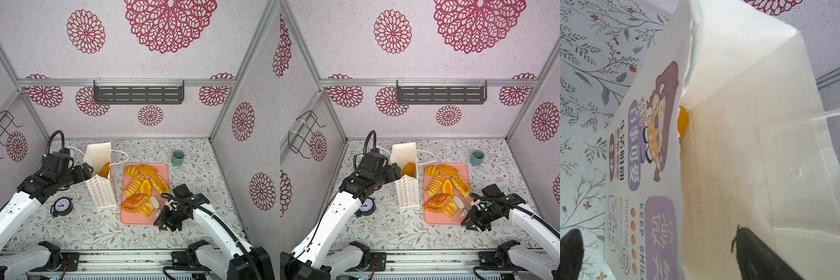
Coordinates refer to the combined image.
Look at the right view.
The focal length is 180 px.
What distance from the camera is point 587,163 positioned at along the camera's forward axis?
0.908 ft

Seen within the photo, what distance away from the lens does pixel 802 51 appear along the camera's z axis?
16.2 cm

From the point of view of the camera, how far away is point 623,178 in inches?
6.60

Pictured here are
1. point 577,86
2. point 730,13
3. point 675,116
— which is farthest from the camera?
point 577,86

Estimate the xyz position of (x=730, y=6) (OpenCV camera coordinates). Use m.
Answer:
(0.020, -0.086, 0.129)

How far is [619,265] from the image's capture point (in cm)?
17.4

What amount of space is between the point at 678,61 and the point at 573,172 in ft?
0.894

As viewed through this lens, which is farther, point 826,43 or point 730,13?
point 826,43

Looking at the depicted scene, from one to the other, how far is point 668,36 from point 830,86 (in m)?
0.909

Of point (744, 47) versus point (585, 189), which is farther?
point (585, 189)

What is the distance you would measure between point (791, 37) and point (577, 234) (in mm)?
204

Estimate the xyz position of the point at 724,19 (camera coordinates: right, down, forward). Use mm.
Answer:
(17, -83, 139)

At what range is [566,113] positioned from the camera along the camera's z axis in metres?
0.272

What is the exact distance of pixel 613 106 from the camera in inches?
12.78

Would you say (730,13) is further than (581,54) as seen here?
No

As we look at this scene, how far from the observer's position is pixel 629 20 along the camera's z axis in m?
0.389

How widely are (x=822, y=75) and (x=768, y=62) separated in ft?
2.571

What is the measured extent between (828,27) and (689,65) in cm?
70.2

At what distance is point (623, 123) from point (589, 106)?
0.175 metres

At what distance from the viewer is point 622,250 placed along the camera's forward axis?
0.546ft

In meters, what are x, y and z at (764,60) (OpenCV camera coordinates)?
(0.057, -0.070, 0.184)

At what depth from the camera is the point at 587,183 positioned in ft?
0.886

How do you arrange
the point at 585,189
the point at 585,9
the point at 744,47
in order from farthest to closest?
the point at 585,9 > the point at 585,189 > the point at 744,47
